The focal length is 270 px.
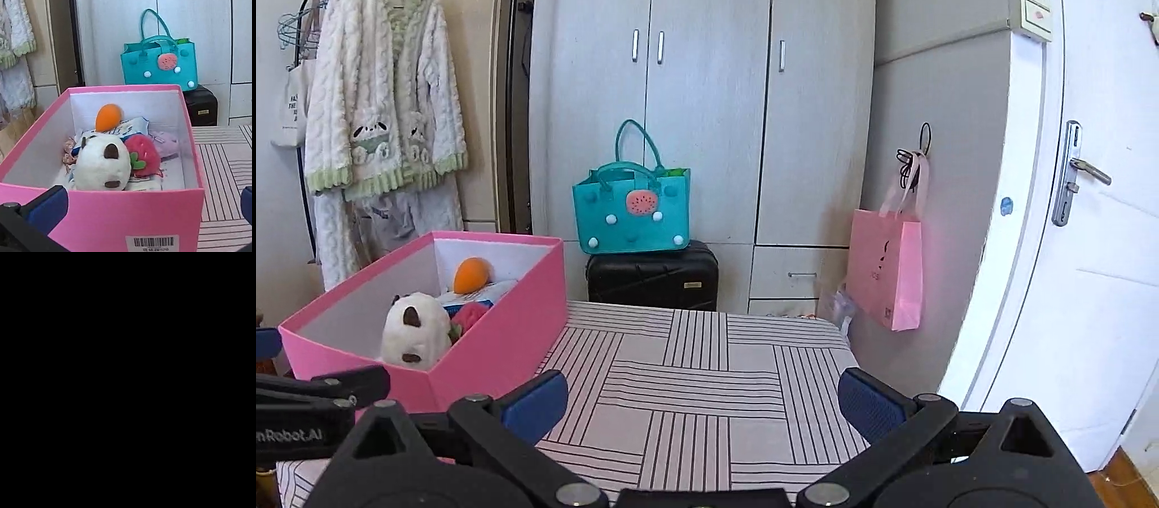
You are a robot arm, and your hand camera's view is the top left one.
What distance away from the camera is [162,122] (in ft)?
1.607

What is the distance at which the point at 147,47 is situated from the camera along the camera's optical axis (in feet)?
3.480

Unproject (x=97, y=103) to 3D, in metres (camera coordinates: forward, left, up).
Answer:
(0.491, 0.053, 0.042)

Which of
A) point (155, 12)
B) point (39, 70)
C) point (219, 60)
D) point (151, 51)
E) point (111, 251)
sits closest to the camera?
point (111, 251)

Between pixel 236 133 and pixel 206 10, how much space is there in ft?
2.687

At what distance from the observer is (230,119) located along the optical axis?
1.348 m

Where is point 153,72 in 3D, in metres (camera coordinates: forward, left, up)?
(1.050, -0.106, 0.214)

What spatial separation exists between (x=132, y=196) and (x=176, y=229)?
0.180 feet

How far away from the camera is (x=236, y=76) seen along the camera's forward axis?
1246 millimetres

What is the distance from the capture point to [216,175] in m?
0.399

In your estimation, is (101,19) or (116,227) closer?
(116,227)

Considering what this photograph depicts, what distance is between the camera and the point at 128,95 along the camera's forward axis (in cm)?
47.9

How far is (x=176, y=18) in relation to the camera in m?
1.134

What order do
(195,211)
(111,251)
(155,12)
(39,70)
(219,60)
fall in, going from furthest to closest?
(39,70) > (219,60) > (155,12) > (111,251) > (195,211)

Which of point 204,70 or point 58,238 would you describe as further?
point 204,70

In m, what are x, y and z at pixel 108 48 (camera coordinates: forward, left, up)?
(1.191, 0.085, 0.349)

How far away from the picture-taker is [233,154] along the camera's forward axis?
44.8cm

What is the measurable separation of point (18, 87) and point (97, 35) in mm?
476

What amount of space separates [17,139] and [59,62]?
0.453m

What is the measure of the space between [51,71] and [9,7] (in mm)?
409

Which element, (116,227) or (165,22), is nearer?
(116,227)

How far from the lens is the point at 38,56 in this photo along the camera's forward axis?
1305 millimetres

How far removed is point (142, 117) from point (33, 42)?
2.916 feet
